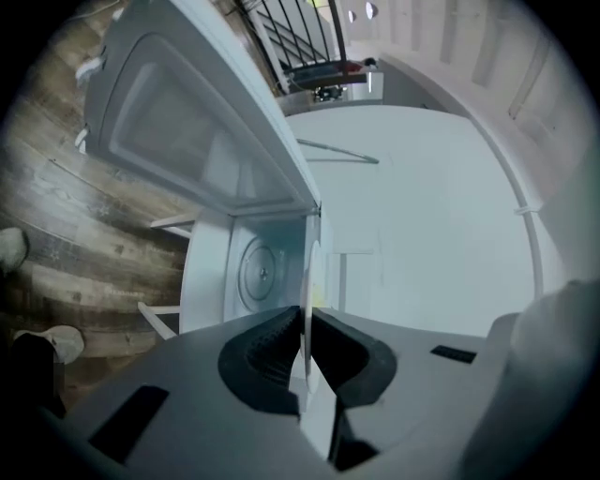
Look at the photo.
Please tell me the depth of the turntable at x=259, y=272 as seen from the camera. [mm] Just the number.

426

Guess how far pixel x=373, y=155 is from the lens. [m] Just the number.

0.718

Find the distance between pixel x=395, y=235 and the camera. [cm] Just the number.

57.1

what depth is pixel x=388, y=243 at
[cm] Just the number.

57.0

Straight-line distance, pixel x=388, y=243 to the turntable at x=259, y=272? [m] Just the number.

0.546

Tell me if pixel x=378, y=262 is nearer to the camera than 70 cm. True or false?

true

